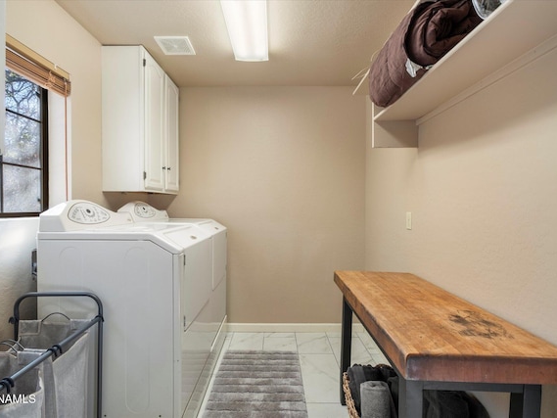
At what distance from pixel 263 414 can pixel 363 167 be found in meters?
2.25

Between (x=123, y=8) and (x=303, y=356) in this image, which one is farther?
(x=303, y=356)

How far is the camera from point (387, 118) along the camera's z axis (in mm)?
1822

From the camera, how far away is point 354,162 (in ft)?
9.93

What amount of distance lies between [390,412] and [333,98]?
2598 mm

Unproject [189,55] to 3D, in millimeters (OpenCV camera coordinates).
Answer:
(-700, -1205, 2336)

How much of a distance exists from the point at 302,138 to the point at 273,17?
1270 millimetres

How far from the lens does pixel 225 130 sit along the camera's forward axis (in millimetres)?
2994

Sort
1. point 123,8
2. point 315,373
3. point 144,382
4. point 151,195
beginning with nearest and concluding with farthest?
1. point 144,382
2. point 123,8
3. point 315,373
4. point 151,195

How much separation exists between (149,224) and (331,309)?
1.96 metres

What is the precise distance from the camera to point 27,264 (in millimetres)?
1573

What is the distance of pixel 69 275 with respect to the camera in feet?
4.92

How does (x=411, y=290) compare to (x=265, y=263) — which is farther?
(x=265, y=263)

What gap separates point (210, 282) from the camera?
2.19 metres

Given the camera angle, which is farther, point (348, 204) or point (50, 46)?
point (348, 204)

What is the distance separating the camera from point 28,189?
1.70 metres

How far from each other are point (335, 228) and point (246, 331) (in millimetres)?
1374

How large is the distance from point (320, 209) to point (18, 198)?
2331 millimetres

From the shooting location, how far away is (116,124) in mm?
2207

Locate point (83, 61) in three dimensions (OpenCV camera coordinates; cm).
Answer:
(-130, -99, 197)

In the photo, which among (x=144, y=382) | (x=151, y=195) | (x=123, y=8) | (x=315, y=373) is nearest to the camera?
(x=144, y=382)

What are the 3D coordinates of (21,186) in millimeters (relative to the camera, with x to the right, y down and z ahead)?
(-1443, -126, 1643)

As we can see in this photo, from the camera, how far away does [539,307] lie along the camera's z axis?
100 cm
